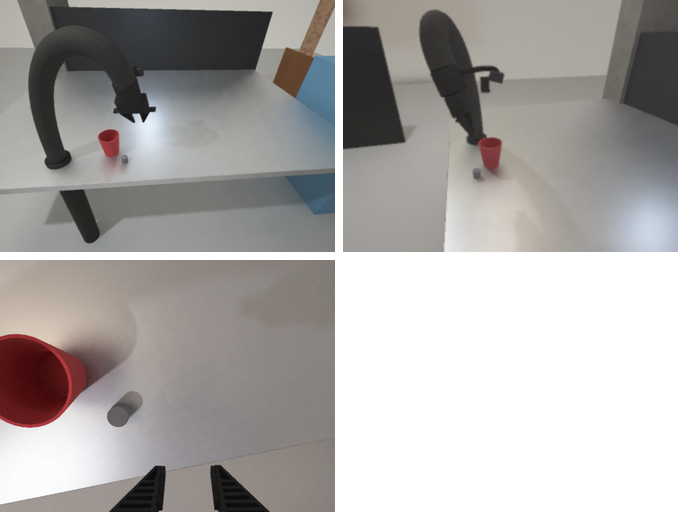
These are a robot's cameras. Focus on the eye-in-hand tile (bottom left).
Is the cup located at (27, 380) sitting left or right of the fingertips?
left
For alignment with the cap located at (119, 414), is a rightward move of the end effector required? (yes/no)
no
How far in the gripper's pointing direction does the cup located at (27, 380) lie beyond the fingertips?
roughly 6in
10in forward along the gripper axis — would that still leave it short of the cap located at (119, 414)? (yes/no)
no
